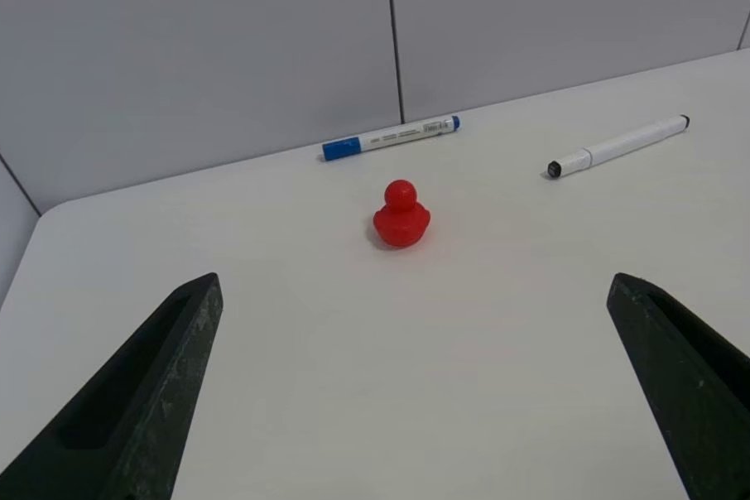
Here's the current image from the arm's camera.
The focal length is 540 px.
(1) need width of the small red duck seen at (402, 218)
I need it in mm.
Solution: That'd be about 41 mm.
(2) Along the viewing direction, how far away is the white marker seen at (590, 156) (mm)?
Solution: 469 mm, roughly.
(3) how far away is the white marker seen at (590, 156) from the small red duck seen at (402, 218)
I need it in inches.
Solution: The distance is about 7.3 in.
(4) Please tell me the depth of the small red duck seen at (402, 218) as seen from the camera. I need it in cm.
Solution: It's 42.4 cm away.
